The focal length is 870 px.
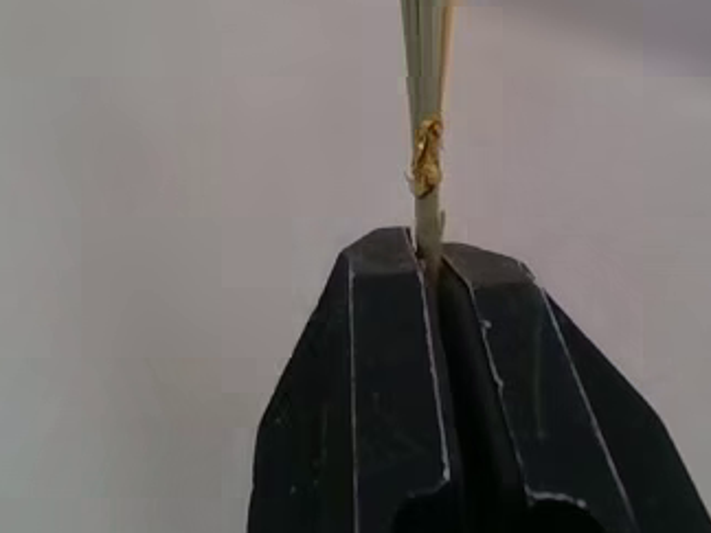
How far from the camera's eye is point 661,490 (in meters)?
0.064

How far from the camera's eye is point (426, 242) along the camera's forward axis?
9.0cm

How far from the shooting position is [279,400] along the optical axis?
0.072 metres

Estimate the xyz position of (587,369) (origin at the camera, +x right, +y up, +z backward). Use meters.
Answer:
(0.019, -0.008, -0.071)

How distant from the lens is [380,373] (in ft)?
0.224

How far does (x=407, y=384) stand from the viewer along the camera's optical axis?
67mm

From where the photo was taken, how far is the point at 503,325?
0.073m

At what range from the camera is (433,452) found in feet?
0.205

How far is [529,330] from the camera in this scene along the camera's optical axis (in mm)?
73

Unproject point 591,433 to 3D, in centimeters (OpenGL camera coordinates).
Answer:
(1.7, -1.2, -6.6)

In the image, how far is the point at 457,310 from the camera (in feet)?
0.253

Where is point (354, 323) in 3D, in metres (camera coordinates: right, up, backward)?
(0.000, -0.005, -0.073)
